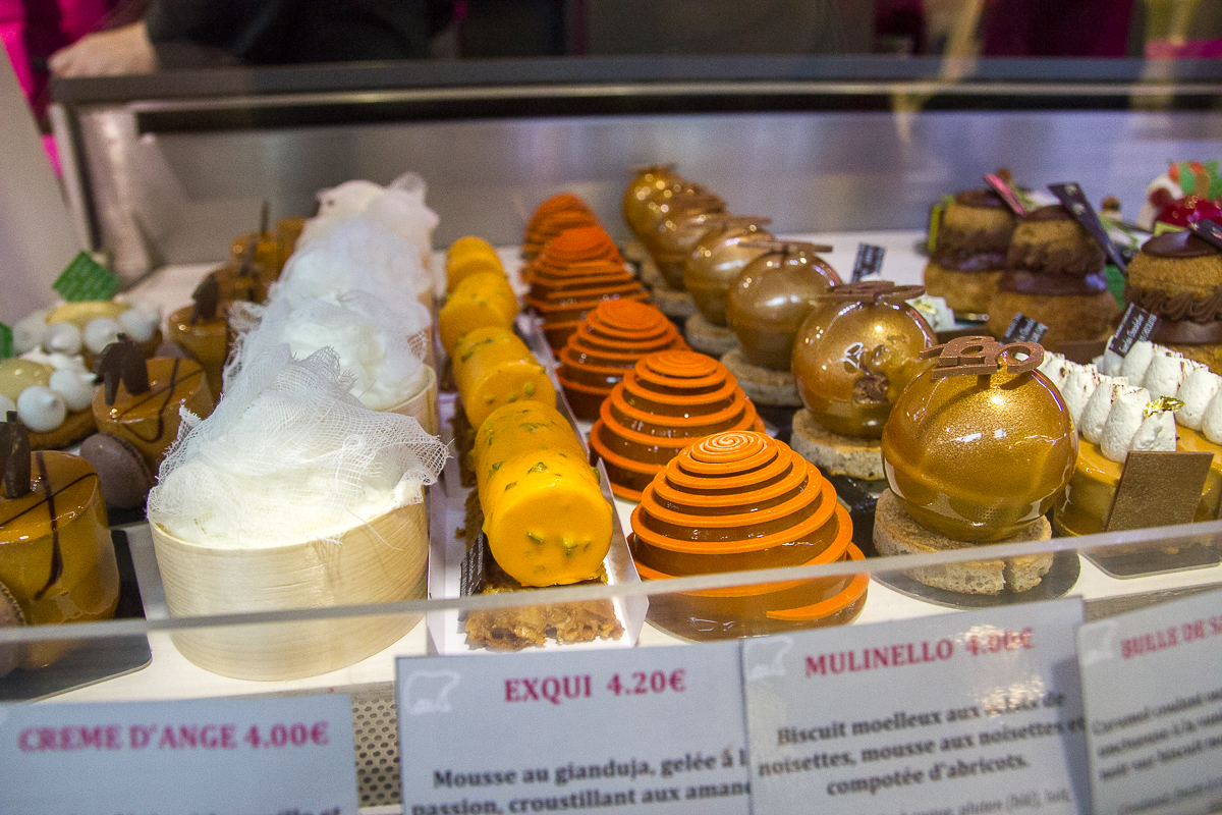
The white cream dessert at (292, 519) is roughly 3.0 inches across.
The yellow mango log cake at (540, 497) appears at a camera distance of 12.9 inches.
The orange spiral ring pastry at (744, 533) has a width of 2.9 inches.
